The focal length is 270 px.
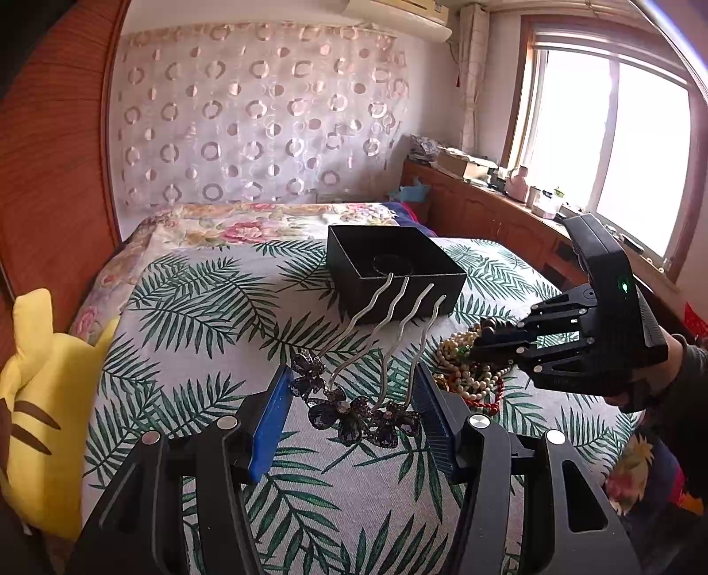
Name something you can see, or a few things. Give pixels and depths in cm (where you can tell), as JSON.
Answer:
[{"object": "yellow plush pillow", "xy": [44, 398]}, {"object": "hair comb", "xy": [354, 412], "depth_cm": 10.6}, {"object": "wooden wardrobe", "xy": [48, 155]}, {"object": "open black box", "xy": [394, 266]}, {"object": "wooden cabinet", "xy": [487, 208], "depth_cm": 150.3}, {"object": "floral quilt", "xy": [266, 220], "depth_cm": 123.6}]

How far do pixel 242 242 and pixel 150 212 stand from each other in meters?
1.396

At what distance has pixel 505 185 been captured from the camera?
1.623 m

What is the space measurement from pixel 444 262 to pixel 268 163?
196.4cm

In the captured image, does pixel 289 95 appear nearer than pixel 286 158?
Yes

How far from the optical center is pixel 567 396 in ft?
0.734

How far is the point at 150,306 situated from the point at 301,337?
19.1cm

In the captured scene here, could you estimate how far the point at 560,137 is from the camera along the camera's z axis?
126.3cm

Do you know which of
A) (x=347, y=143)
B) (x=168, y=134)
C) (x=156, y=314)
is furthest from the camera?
(x=347, y=143)

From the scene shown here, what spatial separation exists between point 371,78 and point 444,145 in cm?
86.6

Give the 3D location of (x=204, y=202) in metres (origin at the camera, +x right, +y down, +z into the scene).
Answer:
(-1.160, -0.766, 1.794)

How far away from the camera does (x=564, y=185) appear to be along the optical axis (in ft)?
4.401

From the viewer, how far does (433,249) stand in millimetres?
338

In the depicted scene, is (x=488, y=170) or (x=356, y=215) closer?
(x=356, y=215)

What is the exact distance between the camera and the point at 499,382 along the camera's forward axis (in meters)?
0.237

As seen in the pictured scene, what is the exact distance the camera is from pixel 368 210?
149.7cm

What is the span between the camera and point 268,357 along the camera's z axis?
0.232 metres

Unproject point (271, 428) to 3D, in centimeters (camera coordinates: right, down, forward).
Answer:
(-2.8, 4.4, 8.4)
